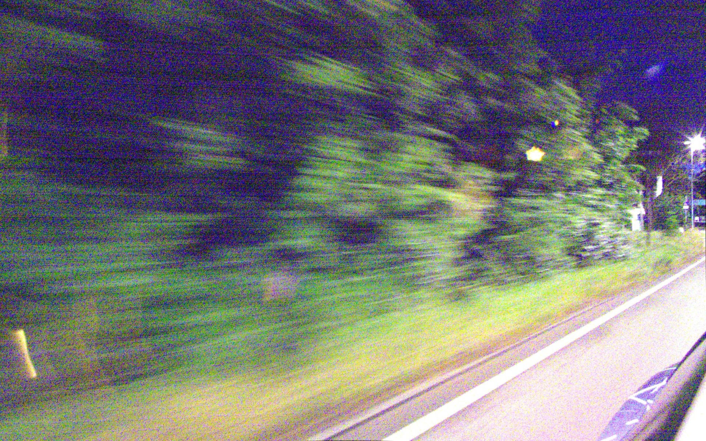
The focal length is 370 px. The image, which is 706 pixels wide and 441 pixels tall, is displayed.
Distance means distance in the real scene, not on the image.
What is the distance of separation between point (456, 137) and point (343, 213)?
5.14 metres

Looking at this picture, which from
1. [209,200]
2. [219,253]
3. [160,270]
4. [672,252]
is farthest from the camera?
[672,252]

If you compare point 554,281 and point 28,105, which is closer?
point 28,105

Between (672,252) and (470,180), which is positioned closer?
(470,180)

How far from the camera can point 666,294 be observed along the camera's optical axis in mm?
7259

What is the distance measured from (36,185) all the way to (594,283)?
27.0 feet

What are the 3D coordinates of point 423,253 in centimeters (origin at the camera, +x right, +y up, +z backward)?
(108, -51, -523)

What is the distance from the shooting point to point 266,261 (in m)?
4.84

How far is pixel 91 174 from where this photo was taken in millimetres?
4201

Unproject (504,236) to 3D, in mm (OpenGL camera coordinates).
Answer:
(3123, -399, -7313)

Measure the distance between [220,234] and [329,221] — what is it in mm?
1614

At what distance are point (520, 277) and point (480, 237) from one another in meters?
1.45

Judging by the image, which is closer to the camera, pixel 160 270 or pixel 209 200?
pixel 160 270

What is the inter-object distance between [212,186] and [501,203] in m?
5.98

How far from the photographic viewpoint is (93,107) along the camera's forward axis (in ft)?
19.2

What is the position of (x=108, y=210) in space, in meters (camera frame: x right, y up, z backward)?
(-2.61, 0.07, -3.96)

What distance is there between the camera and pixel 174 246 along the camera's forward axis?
15.0 feet

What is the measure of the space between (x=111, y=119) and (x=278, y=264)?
3159 millimetres

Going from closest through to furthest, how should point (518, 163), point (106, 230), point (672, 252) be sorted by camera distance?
point (106, 230) → point (518, 163) → point (672, 252)

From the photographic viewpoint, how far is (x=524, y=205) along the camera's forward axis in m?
8.86

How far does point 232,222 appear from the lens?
4602mm

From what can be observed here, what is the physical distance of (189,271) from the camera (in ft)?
14.3

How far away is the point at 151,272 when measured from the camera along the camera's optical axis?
3.64 m
